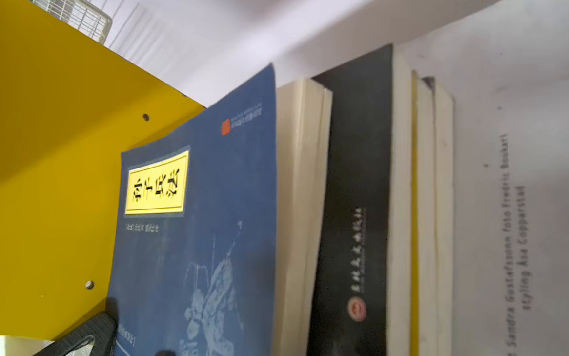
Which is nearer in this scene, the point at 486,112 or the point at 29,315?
the point at 486,112

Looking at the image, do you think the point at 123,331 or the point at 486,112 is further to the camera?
the point at 123,331

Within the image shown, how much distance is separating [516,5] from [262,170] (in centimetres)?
11.6

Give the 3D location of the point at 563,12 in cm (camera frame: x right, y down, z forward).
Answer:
(9.6, -5.3, 12.5)

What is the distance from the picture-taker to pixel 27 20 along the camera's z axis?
20.9cm

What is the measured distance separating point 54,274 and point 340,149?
0.674 ft

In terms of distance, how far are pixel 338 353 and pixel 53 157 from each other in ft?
0.720

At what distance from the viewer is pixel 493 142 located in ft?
0.427

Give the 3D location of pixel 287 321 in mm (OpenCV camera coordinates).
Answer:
(0, 42, 105)

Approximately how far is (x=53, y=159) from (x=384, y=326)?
0.227 metres

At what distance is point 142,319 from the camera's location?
0.175m

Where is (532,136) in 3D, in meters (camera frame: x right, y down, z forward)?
(0.084, -0.013, 0.122)

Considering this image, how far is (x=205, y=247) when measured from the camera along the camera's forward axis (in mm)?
136

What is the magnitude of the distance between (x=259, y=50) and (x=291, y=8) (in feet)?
0.238

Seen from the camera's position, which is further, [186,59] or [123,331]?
[186,59]

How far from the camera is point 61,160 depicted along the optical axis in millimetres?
215

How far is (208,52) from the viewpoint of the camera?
0.400 meters

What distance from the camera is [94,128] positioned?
9.18 inches

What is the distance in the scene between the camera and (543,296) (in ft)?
0.354

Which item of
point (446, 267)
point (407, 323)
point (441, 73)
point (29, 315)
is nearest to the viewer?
point (407, 323)

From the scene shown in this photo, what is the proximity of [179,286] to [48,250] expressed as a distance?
4.85 inches

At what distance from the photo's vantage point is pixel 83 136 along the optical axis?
0.745ft

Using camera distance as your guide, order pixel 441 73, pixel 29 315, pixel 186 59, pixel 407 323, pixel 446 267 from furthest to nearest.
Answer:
pixel 186 59, pixel 29 315, pixel 441 73, pixel 446 267, pixel 407 323
